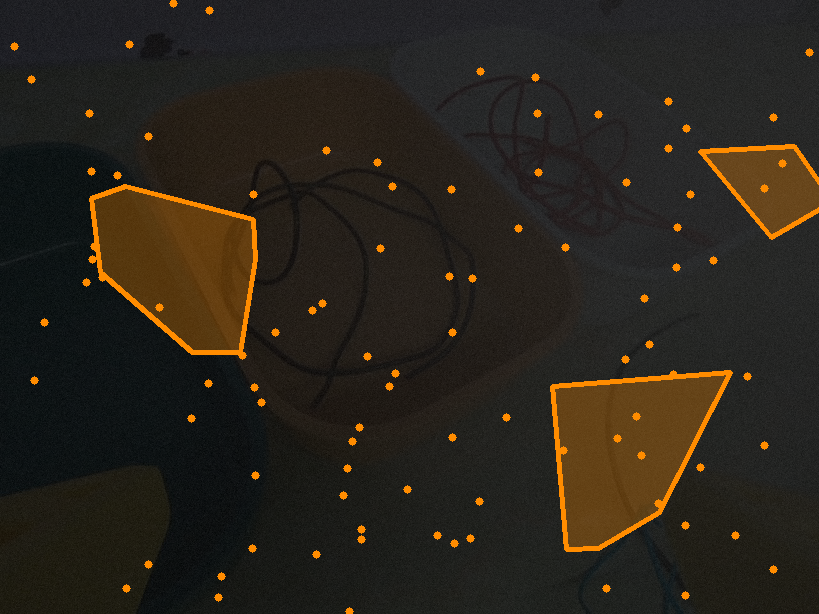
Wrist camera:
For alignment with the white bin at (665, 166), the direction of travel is right.
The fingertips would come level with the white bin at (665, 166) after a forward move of 291 mm.
